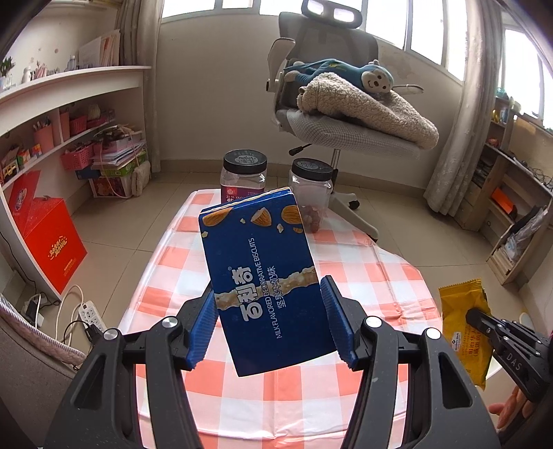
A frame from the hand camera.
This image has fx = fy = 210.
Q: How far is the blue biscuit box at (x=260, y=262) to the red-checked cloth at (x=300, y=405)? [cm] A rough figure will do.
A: Approximately 25 cm.
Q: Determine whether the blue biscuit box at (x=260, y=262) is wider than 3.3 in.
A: No
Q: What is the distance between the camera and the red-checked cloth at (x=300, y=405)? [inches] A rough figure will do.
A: 8 in, roughly.
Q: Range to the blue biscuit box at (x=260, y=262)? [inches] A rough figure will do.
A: Estimated at 4 in.
